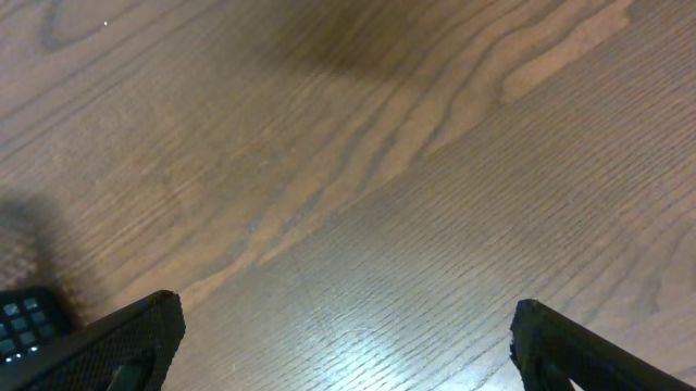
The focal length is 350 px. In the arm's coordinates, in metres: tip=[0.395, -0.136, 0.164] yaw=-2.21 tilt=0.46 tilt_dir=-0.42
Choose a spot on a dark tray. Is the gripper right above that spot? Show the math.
Dark tray: at (22, 319)
Where the gripper would land: (370, 245)
Error right in the image ≈ -0.258 m
Error up in the image ≈ -0.056 m
Image right, in the arm's axes = (cos(yaw), sin(yaw)) = (cos(-2.21), sin(-2.21)) = (-0.597, -0.803)
Image up, in the arm's axes = (-sin(yaw), cos(yaw)) = (0.803, -0.597)
Move = error right × image right + error up × image up = -0.258 × (-0.597, -0.803) + (-0.056) × (0.803, -0.597) = (0.109, 0.241) m
New position = tip + move = (0.395, -0.136) + (0.109, 0.241) = (0.504, 0.105) m
Length of the move = √(0.109² + 0.241²) = 0.265 m
Lined up (within 0.02 m)? 0.265 ≥ 0.02, so no
